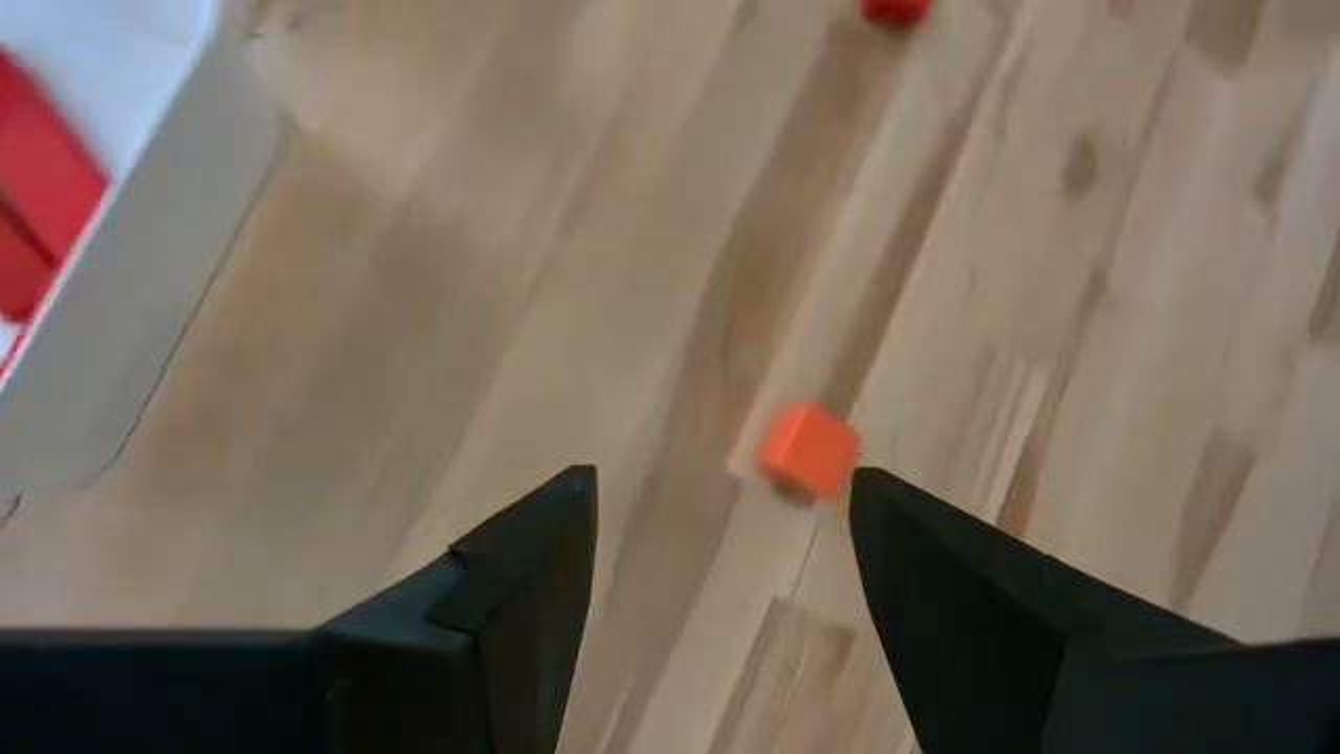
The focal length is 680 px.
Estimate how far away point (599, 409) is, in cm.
29.8
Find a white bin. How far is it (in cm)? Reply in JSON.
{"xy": [137, 63], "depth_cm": 27.6}
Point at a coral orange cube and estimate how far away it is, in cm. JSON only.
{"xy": [811, 442], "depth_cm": 28.4}
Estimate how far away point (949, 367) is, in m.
0.33
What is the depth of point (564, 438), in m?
0.29
